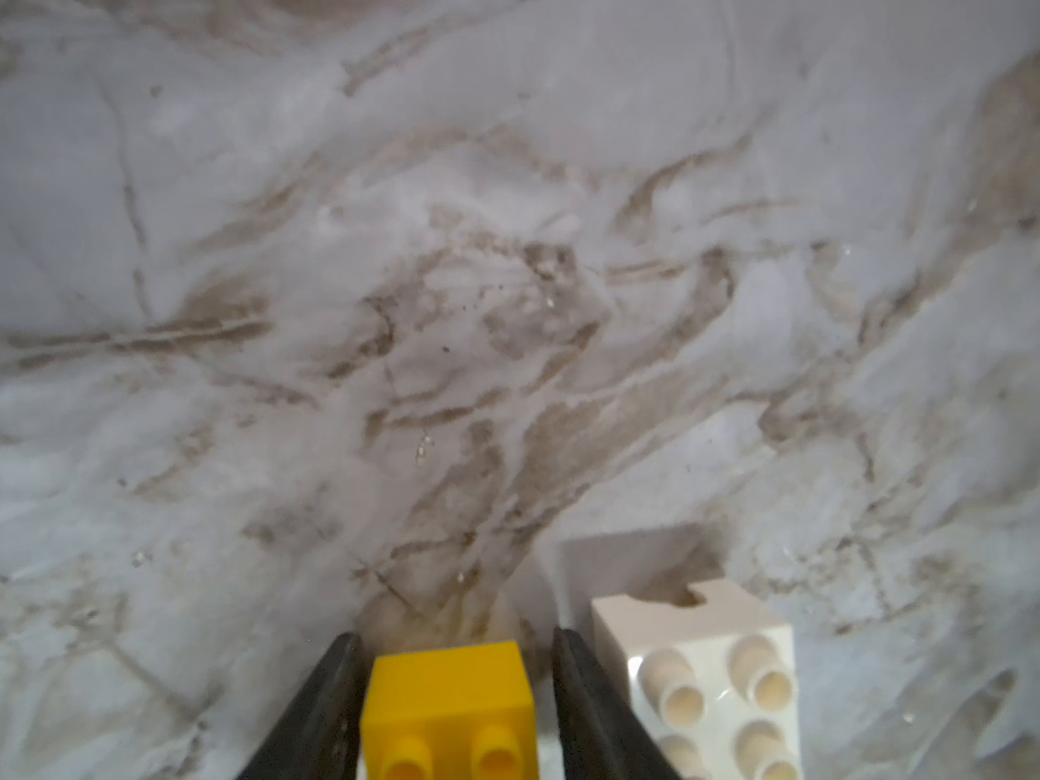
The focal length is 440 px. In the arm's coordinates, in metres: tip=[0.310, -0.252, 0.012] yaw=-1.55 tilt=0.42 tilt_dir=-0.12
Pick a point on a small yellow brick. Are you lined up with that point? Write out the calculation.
Small yellow brick: pixel (448, 689)
Going straight down, the gripper lands at: (459, 653)
Gap right in the image ≈ -0.003 m
Gap up in the image ≈ 0.000 m
Image right, in the arm's axes = (cos(yaw), sin(yaw)) = (cos(-1.55), sin(-1.55)) = (0.021, -1.000)
Image up, in the arm's axes = (-sin(yaw), cos(yaw)) = (1.000, 0.021)
Move = gap right × image right + gap up × image up = -0.003 × (0.021, -1.000) + 0.000 × (1.000, 0.021) = (0.000, 0.003) m
New position = tip + move = (0.310, -0.252) + (0.000, 0.003) = (0.310, -0.249) m
Length of the move = √(0.000² + 0.003²) = 0.003 m
Lined up (within 0.02 m)? 0.003 < 0.02, so yes
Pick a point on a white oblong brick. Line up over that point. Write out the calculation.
White oblong brick: pixel (714, 662)
Going straight down, the gripper lands at: (459, 653)
Gap right in the image ≈ 0.048 m
Gap up in the image ≈ 0.005 m, after correcting for the viewing angle (in raw pixels, the point is below the landing spot)
Image right, in the arm's axes = (cos(yaw), sin(yaw)) = (cos(-1.55), sin(-1.55)) = (0.021, -1.000)
Image up, in the arm's axes = (-sin(yaw), cos(yaw)) = (1.000, 0.021)
Move = gap right × image right + gap up × image up = 0.048 × (0.021, -1.000) + 0.005 × (1.000, 0.021) = (0.006, -0.048) m
New position = tip + move = (0.310, -0.252) + (0.006, -0.048) = (0.316, -0.300) m
Length of the move = √(0.006² + (-0.048)²) = 0.048 m
Lined up to begin with (within 0.02 m)? 0.048 ≥ 0.02, so no
